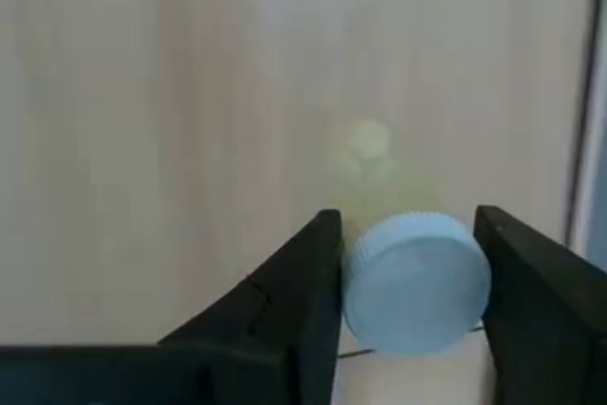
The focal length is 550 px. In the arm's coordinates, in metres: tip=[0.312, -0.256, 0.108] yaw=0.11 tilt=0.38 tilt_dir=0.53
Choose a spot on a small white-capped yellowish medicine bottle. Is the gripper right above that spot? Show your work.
Small white-capped yellowish medicine bottle: at (415, 280)
Going straight down, the gripper lands at: (404, 233)
Gap right in the picture: about -0.006 m, ignoring height (the point only appears right of the landing spot because of the viewpoint)
Gap up in the picture: about -0.001 m
Picture right, in the arm's axes = (cos(yaw), sin(yaw)) = (cos(0.11), sin(0.11)) = (0.994, 0.110)
Picture up, in the arm's axes = (-sin(yaw), cos(yaw)) = (-0.110, 0.994)
Move = gap right * picture right + gap up * picture up = -0.006 * (0.994, 0.110) + (-0.001) * (-0.110, 0.994) = (-0.006, -0.002) m
Target = tip + move = (0.312, -0.256) + (-0.006, -0.002) = (0.306, -0.258) m
Length of the move = sqrt((-0.006)^2 + (-0.002)^2) = 0.006 m
Lined up (within 0.02 m)? 0.006 < 0.02, so yes
